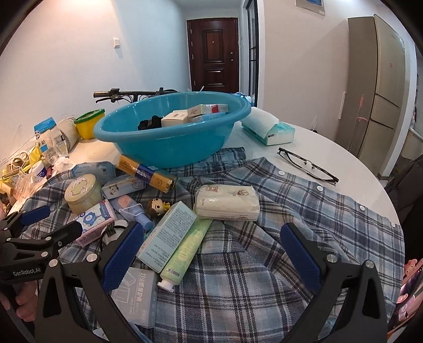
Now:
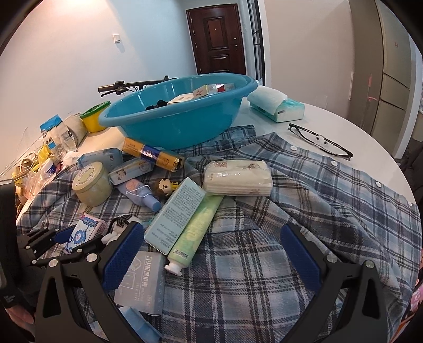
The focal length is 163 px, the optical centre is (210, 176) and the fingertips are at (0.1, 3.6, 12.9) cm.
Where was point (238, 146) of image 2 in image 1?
[228, 168]
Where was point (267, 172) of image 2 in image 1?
[255, 199]
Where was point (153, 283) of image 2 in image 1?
[147, 298]
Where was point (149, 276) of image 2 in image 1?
[143, 292]
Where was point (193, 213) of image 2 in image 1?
[184, 235]
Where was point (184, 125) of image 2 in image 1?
[177, 146]
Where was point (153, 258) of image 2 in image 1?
[147, 276]
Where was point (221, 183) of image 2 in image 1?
[212, 208]
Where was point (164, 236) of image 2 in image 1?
[158, 255]
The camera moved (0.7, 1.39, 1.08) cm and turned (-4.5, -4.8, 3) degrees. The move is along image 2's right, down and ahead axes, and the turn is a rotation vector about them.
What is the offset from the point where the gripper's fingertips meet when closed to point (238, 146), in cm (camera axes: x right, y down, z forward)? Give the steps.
Same point in image 1: (228, 168)
Lens distortion: small
Without the rotation = (228, 168) rotated by (4.5, 4.8, -3) degrees = (241, 154)
Shift in y = 154 − 146 = 8 px, too small to triangulate
Depth ≈ 26.8 cm
Right of the camera ≈ 4.7 cm
Down from the camera ≈ -5.1 cm
Offset = (right, down, depth) − fingertips = (4.7, -5.1, 26.8) − (0.1, 3.6, 12.9) = (4.6, -8.7, 13.9) cm
If I closed now, would that point be between the fingertips? no
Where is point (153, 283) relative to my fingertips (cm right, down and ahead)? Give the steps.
Same point in image 1: (147, 298)
Lens distortion: too large to triangulate
Depth ≈ 11.4 cm
Right of the camera ≈ -5.0 cm
Down from the camera ≈ 9.5 cm
Offset = (right, down, depth) − fingertips = (-5.0, 9.5, 11.4) − (0.1, 3.6, 12.9) = (-5.1, 5.9, -1.5) cm
If I closed now, would that point be between the fingertips? no
